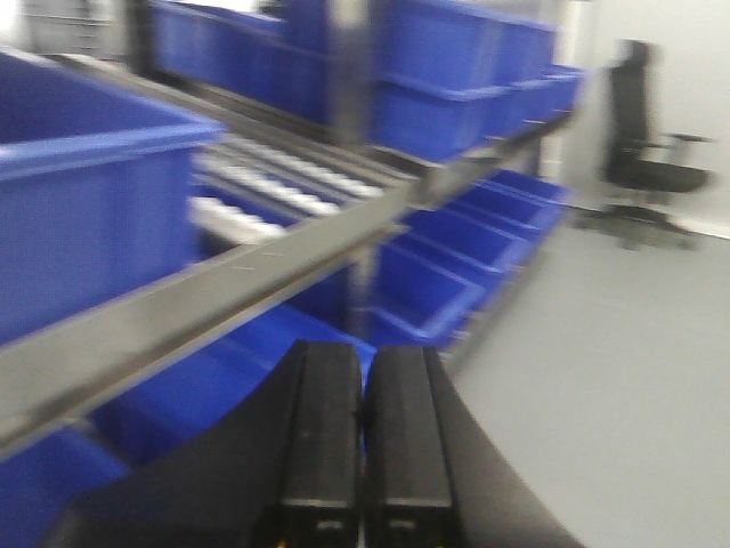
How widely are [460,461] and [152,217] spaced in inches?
19.27

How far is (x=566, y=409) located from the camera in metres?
1.93

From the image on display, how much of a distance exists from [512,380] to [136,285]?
5.757ft

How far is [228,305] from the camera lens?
0.64 m

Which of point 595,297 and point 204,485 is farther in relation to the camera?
point 595,297

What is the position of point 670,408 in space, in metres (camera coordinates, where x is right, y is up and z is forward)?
(1.107, -0.554, 1.976)

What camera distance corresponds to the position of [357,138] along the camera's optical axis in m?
1.04

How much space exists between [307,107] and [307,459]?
1069 mm

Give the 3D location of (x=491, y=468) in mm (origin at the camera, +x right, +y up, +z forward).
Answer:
(19, -31, 79)

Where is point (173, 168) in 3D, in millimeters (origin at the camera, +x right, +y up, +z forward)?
(-165, 74, 523)

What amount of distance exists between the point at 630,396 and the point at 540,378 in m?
0.32

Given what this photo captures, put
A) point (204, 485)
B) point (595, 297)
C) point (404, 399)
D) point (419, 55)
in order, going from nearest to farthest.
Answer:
point (204, 485)
point (404, 399)
point (419, 55)
point (595, 297)

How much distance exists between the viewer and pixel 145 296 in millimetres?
521

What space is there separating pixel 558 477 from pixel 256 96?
1385mm

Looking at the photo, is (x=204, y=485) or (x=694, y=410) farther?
(x=694, y=410)

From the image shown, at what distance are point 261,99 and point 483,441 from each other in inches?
44.77

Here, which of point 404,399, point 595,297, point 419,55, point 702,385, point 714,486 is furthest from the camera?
point 595,297

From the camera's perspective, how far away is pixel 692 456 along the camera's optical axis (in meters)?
1.78

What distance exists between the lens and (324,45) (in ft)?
3.42

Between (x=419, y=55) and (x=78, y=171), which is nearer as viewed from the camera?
(x=78, y=171)

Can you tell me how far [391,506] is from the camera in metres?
0.07

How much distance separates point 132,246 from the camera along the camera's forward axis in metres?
0.52

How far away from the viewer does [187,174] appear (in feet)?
1.77
